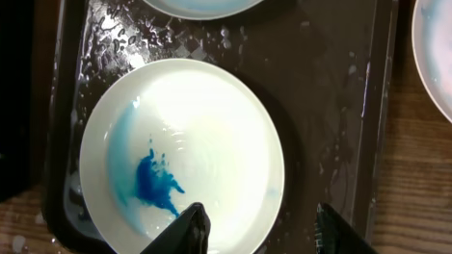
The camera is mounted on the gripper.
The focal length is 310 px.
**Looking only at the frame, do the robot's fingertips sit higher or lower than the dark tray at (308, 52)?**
Lower.

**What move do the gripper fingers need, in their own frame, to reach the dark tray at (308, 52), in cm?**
Right 3.9 centimetres; up 0.1 centimetres; forward 18.2 centimetres.

